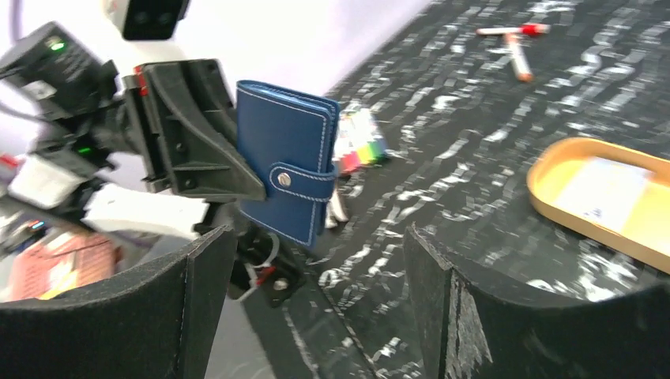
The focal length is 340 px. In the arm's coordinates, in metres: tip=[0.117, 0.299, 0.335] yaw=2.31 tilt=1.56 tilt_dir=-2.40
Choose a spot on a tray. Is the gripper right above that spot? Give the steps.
Tray: at (638, 234)
Spot straight below the gripper: (464, 373)
Error right in the picture ≈ 0.209 m
Error up in the picture ≈ 0.106 m
Picture right, in the arm's axes = (cos(yaw), sin(yaw)) = (cos(2.31), sin(2.31)) = (-0.674, 0.739)
Picture up, in the arm's axes = (-sin(yaw), cos(yaw)) = (-0.739, -0.674)
Move = error right × picture right + error up × picture up = 0.209 × (-0.674, 0.739) + 0.106 × (-0.739, -0.674) = (-0.219, 0.083) m
New position = tip + move = (0.117, 0.299) + (-0.219, 0.083) = (-0.102, 0.382) m
Distance to move = √((-0.219)² + 0.083²) = 0.234 m
Lined up (within 0.02 m)? 0.234 ≥ 0.02, so no
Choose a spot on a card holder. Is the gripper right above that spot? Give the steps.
Card holder: at (287, 118)
Spot straight below the gripper: (464, 373)
Error right in the picture ≈ -0.023 m
Error up in the picture ≈ 0.091 m
Picture right, in the arm's axes = (cos(yaw), sin(yaw)) = (cos(2.31), sin(2.31)) = (-0.674, 0.739)
Picture up, in the arm's axes = (-sin(yaw), cos(yaw)) = (-0.739, -0.674)
Move = error right × picture right + error up × picture up = -0.023 × (-0.674, 0.739) + 0.091 × (-0.739, -0.674) = (-0.052, -0.078) m
New position = tip + move = (0.117, 0.299) + (-0.052, -0.078) = (0.065, 0.221) m
Distance to move = √((-0.052)² + (-0.078)²) = 0.094 m
Lined up (within 0.02 m)? 0.094 ≥ 0.02, so no
